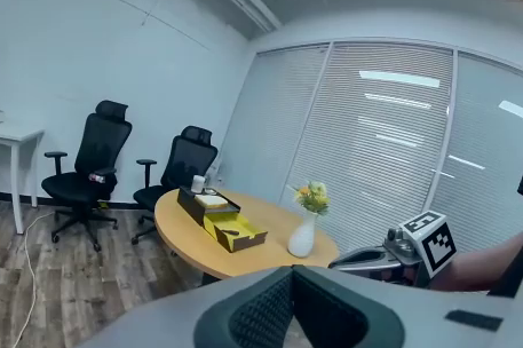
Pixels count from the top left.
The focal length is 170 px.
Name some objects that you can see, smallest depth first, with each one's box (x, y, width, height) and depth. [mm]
yellow box: [203, 213, 65, 39], 675 mm
yellow flower bouquet: [294, 181, 36, 34], 684 mm
white vase: [288, 211, 29, 47], 687 mm
white window blind: [280, 42, 173, 210], 1169 mm
black office chair: [132, 126, 85, 119], 1714 mm
white window blind: [220, 45, 108, 158], 1749 mm

